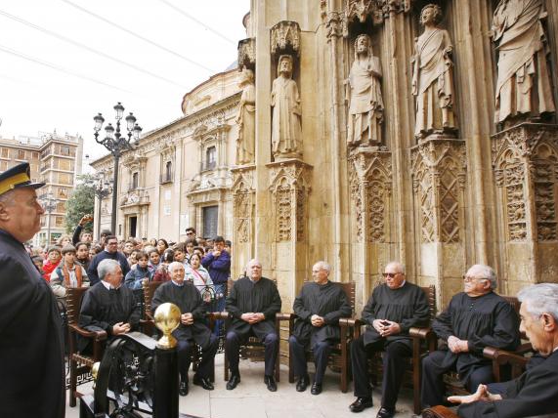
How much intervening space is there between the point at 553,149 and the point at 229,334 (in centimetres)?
399

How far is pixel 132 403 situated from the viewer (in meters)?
1.49

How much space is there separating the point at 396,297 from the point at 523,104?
2.34 metres

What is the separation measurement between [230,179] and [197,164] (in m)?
3.66

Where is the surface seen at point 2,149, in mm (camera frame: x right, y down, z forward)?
(-48470, -10376, 62453)

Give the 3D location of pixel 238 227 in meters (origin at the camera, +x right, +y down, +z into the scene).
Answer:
(-0.67, 0.30, 6.09)

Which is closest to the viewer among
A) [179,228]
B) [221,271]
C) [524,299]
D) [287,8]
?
[524,299]

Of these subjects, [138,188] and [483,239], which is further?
[138,188]

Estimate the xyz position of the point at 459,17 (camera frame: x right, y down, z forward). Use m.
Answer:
(2.08, -2.23, 4.48)

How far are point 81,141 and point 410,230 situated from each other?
69.0 meters

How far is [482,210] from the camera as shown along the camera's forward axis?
13.6 feet

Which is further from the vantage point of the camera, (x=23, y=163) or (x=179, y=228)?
(x=179, y=228)

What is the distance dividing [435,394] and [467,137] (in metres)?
2.70

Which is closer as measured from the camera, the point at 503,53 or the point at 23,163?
the point at 23,163

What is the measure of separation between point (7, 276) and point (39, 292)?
5.6 inches

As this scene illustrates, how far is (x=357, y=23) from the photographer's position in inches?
206

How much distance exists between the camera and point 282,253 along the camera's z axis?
17.3 feet

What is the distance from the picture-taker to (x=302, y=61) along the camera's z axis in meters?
5.68

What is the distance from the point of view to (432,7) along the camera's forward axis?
179 inches

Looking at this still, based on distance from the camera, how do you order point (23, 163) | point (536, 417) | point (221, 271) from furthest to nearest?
point (221, 271)
point (23, 163)
point (536, 417)

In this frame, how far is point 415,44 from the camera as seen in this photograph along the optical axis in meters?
4.77

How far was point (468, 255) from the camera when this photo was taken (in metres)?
4.27

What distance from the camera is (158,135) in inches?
1106
